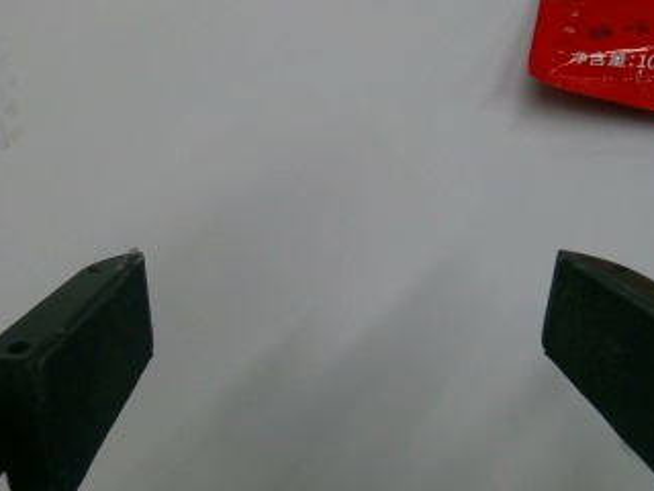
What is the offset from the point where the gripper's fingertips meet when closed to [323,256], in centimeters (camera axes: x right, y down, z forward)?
(-0.4, -0.4, 4.0)

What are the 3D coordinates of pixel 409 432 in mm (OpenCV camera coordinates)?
(23, 52, 124)

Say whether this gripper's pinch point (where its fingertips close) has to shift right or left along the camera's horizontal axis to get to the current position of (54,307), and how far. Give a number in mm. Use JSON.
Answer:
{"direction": "left", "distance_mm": 45}

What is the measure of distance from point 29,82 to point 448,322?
239 millimetres

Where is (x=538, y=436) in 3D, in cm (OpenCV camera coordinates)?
(5.6, 5.1, 12.1)

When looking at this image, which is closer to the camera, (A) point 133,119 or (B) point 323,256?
(B) point 323,256

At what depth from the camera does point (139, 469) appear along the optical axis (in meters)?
0.124

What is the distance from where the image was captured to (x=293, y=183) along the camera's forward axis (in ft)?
0.565

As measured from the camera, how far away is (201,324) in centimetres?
14.5

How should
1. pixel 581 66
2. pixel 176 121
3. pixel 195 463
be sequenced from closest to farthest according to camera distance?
pixel 195 463 < pixel 581 66 < pixel 176 121

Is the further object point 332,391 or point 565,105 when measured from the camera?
point 565,105

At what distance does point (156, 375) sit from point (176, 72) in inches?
5.90

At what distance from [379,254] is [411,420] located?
5.4 cm

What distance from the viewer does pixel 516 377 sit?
5.07 inches

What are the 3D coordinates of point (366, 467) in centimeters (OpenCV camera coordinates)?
(1.1, 6.0, 12.0)

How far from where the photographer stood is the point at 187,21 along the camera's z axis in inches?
9.32

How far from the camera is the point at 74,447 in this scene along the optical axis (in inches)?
2.43

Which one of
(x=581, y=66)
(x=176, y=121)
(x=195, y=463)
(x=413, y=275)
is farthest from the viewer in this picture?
(x=176, y=121)

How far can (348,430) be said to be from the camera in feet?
0.411

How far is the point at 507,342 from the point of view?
0.440 ft

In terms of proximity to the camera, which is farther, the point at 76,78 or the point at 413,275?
the point at 76,78

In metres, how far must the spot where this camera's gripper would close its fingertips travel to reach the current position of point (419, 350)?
0.041

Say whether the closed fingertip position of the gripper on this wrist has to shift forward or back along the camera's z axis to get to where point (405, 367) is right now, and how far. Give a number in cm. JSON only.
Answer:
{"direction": "forward", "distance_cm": 1.9}

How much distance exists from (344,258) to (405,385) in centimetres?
4.6

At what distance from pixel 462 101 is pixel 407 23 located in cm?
5.9

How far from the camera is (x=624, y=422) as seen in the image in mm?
81

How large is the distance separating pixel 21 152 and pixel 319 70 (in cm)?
14.4
